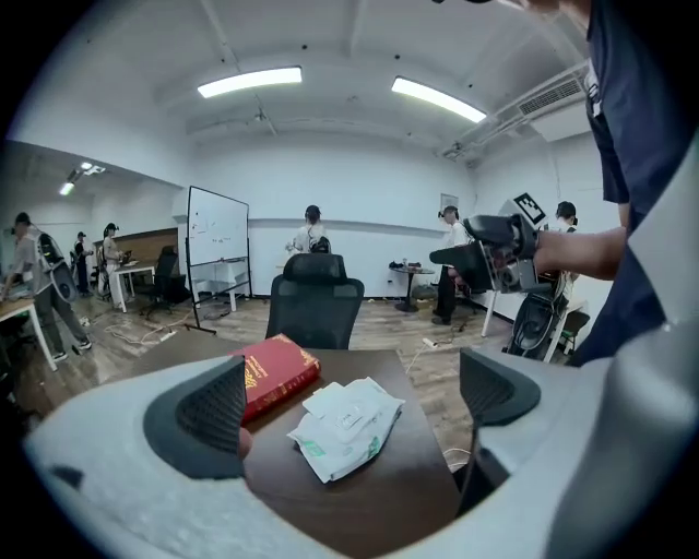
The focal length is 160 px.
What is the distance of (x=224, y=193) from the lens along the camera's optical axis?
239.8cm

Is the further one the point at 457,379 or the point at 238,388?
the point at 457,379

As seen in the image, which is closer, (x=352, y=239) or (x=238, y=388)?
(x=238, y=388)

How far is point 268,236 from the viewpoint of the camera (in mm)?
2736

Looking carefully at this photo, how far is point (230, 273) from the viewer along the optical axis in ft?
7.19

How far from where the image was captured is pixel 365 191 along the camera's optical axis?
272.3cm

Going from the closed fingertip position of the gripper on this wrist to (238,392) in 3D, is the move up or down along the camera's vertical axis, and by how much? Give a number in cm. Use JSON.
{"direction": "down", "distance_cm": 2.2}

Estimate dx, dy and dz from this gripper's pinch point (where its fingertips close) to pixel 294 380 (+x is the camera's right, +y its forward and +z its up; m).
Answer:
(-0.136, 0.199, -0.171)

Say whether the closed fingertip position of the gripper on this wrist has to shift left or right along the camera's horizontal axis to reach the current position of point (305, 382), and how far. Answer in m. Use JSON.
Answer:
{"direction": "left", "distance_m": 0.119}

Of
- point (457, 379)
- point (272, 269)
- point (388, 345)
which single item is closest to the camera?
point (457, 379)

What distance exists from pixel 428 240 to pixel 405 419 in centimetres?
333.8

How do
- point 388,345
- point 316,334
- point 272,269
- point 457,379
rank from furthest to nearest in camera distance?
1. point 272,269
2. point 388,345
3. point 457,379
4. point 316,334

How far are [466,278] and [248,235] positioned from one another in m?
3.31

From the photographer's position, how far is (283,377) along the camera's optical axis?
0.31m

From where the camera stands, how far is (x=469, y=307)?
118.10 inches

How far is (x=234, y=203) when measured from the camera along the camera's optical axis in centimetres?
210.1

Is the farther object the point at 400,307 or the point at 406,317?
the point at 400,307

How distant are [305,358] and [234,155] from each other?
376.0 cm

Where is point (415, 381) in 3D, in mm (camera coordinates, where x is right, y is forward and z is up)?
(524, 1219, -900)

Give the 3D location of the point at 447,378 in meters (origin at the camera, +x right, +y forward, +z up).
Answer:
(0.833, 1.223, -0.916)

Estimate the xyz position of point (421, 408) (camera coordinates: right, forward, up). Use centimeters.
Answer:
(14.4, 28.4, -28.6)

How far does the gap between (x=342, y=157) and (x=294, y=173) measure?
884 millimetres

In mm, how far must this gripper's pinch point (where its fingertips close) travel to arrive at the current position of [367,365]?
376

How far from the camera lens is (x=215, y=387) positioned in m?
0.06

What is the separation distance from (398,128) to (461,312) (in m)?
3.45

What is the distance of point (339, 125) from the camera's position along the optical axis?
216.4 centimetres

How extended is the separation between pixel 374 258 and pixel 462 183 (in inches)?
99.97
